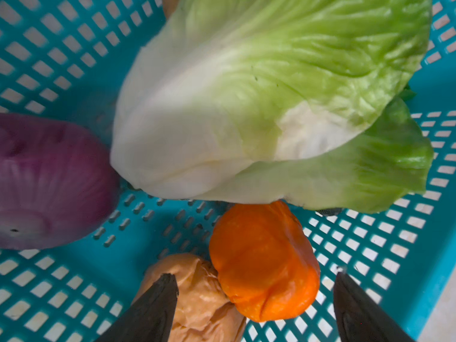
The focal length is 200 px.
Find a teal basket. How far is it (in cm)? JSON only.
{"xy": [48, 54], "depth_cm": 12.1}
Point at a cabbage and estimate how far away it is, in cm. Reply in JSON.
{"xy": [258, 80], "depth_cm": 8.8}
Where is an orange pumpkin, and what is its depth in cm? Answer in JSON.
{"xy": [264, 261], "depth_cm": 11.8}
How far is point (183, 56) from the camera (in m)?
0.09
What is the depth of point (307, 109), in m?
0.09
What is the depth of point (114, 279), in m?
0.16
